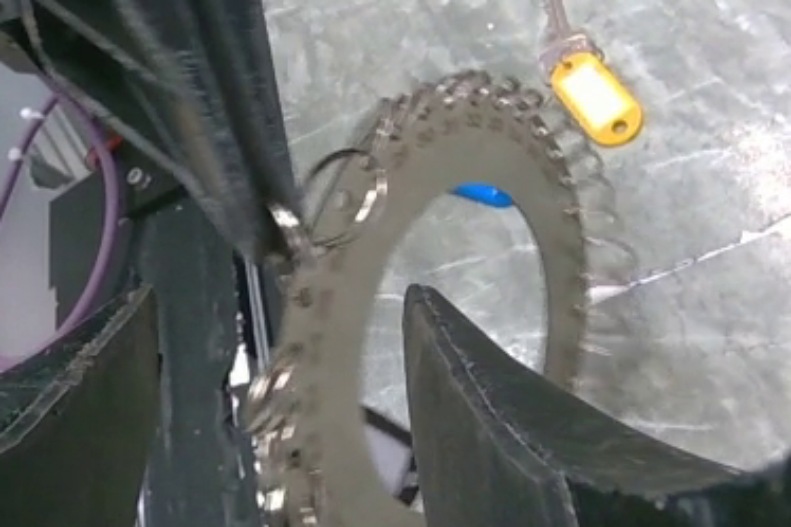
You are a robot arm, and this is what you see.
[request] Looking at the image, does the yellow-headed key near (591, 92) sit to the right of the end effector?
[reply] yep
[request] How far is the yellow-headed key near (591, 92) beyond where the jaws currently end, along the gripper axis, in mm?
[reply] I'd say 172mm.
